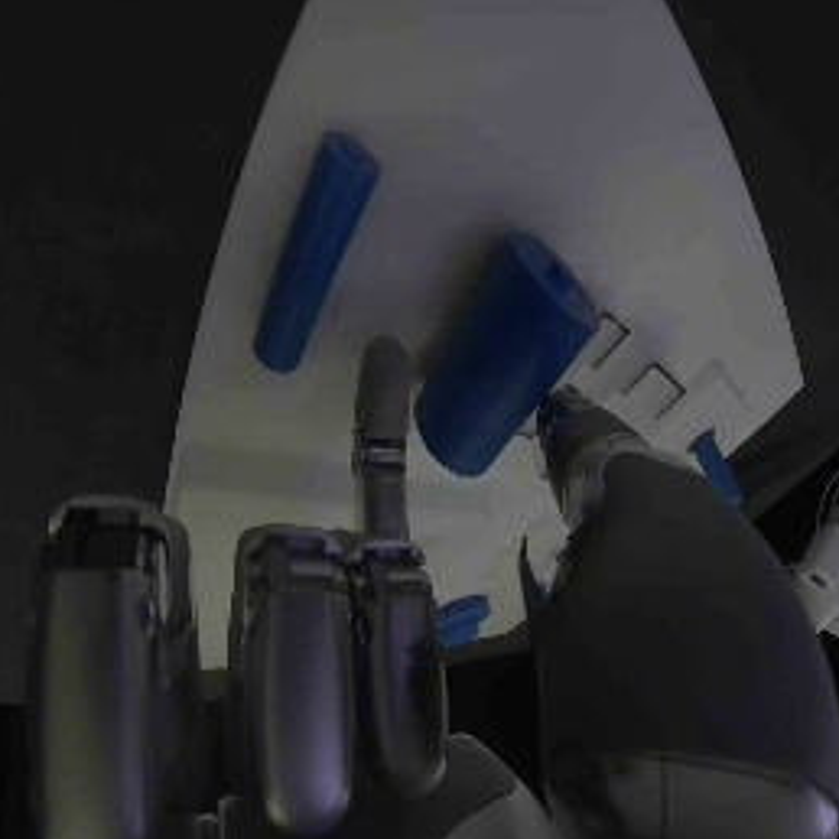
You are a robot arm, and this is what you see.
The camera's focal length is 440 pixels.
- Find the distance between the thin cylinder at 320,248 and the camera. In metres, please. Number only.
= 0.091
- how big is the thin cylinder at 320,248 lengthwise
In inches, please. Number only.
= 2.0
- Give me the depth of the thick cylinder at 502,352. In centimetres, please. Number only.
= 11.7
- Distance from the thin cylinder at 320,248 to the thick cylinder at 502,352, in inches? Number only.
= 2.1
